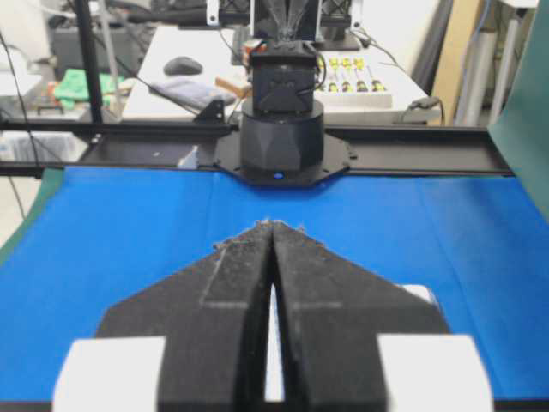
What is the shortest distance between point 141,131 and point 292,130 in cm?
29.8

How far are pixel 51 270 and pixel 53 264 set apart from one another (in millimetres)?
10

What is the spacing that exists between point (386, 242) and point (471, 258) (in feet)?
0.30

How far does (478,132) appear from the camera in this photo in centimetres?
91.3

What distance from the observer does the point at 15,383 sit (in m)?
0.44

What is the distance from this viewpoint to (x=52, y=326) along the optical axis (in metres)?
0.49

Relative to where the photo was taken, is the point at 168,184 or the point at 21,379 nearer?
the point at 21,379

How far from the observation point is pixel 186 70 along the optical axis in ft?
4.12

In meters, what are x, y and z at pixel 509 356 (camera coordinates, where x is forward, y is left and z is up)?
(0.487, -0.209, -0.124)

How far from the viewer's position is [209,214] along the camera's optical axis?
2.192ft

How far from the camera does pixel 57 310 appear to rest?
20.18 inches

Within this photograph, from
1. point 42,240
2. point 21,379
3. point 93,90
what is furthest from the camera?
point 93,90

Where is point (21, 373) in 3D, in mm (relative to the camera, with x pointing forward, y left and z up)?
(446, 200, -128)

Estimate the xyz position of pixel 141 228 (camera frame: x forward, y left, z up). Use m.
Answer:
(0.634, 0.148, -0.017)

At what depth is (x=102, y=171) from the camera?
74.9 centimetres

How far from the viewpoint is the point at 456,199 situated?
0.73 metres

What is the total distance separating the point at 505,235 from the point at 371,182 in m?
0.19

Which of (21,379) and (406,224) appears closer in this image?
(21,379)

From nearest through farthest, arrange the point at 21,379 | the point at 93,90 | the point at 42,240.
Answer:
the point at 21,379 → the point at 42,240 → the point at 93,90

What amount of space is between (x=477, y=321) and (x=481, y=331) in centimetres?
1.3

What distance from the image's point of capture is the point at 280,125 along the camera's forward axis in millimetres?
686

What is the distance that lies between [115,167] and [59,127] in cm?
18.1
